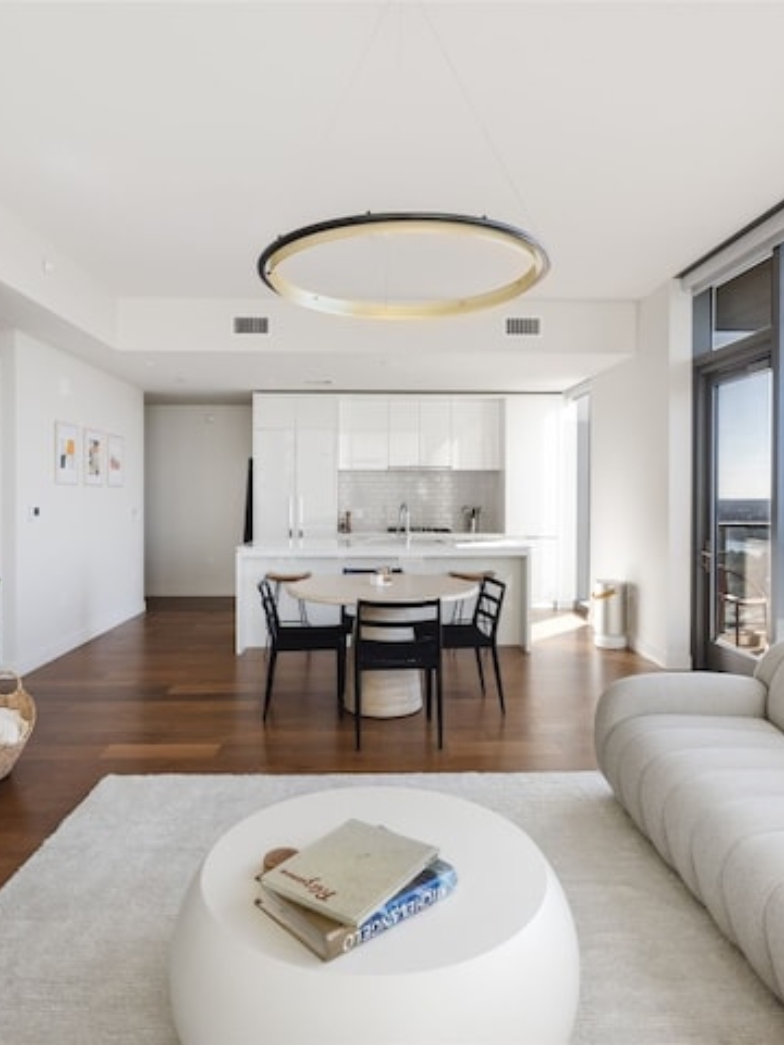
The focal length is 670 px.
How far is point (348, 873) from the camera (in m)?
1.44
